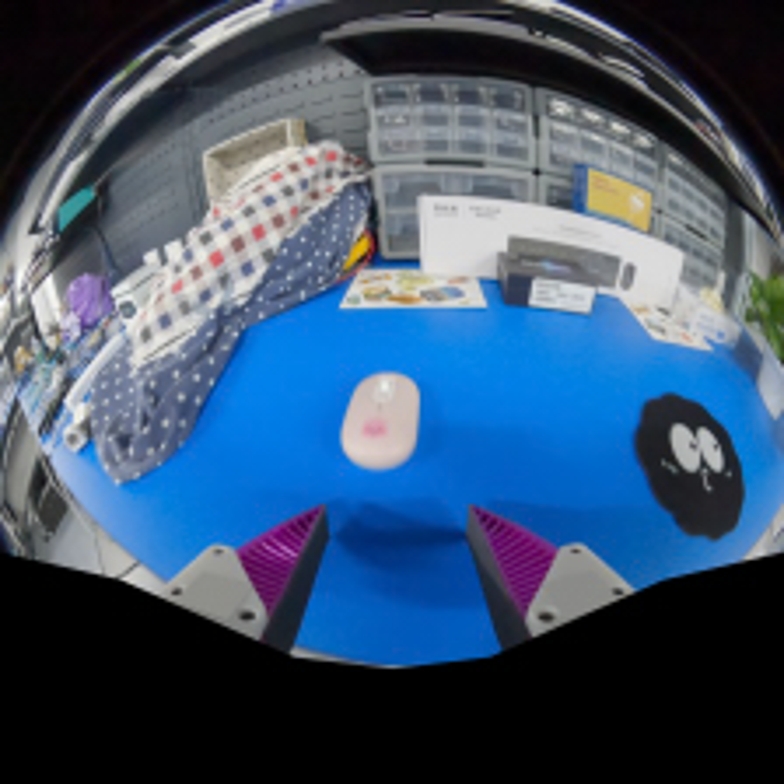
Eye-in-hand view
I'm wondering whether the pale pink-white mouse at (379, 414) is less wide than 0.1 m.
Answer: Yes
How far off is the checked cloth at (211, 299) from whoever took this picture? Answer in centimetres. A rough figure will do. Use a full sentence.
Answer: The checked cloth at (211, 299) has a depth from the camera of 36 cm.
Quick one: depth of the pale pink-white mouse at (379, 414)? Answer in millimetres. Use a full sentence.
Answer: The distance from the camera to the pale pink-white mouse at (379, 414) is 236 mm.
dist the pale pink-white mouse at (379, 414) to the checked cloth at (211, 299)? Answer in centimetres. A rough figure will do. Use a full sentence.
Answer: From the pale pink-white mouse at (379, 414) to the checked cloth at (211, 299) it is 31 cm.
